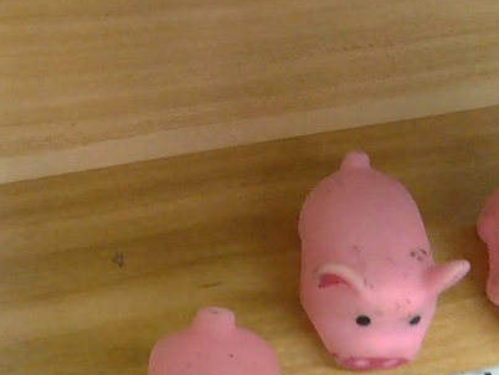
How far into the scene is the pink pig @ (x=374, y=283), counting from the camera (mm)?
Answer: approximately 106 millimeters
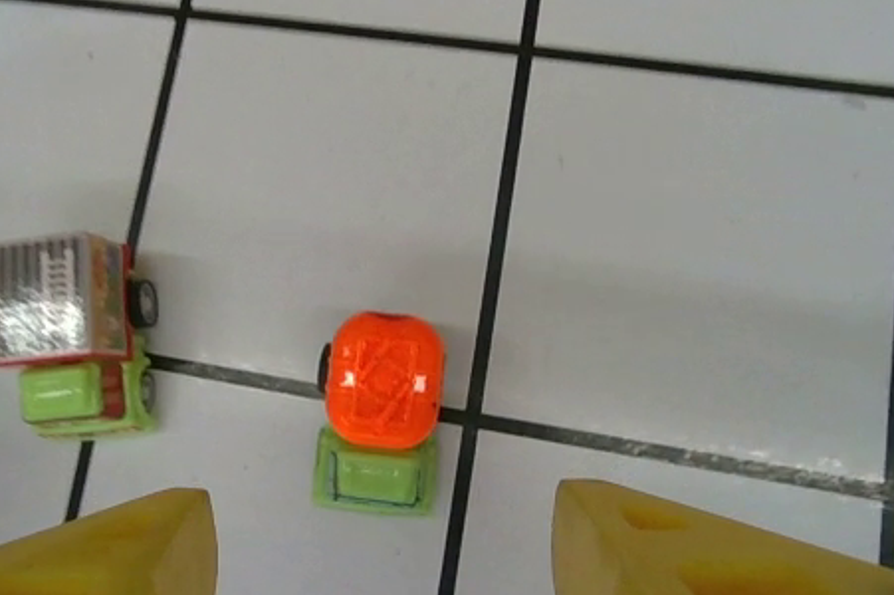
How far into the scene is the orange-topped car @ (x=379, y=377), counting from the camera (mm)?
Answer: approximately 169 millimeters
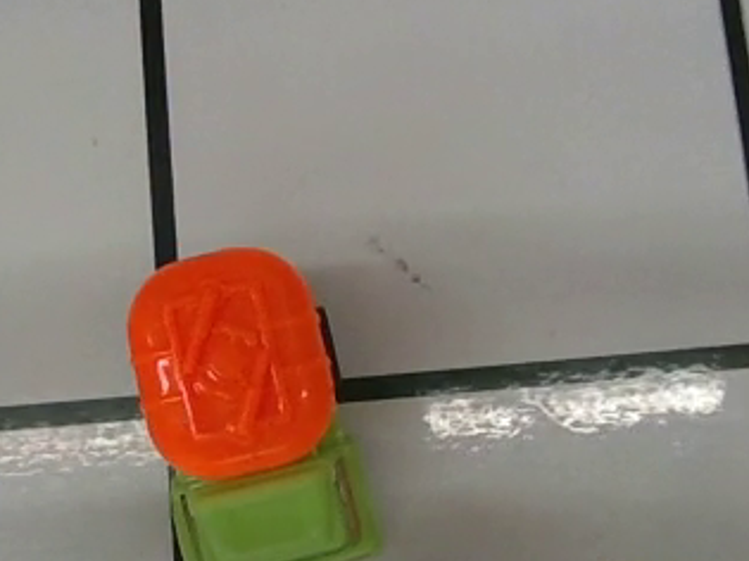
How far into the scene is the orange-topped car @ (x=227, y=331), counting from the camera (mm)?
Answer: approximately 120 millimeters
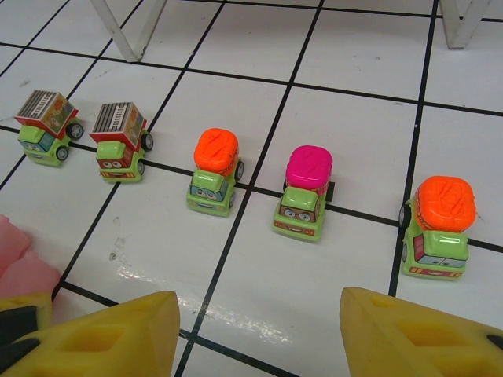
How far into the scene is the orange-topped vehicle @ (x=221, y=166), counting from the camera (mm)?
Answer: approximately 190 millimeters
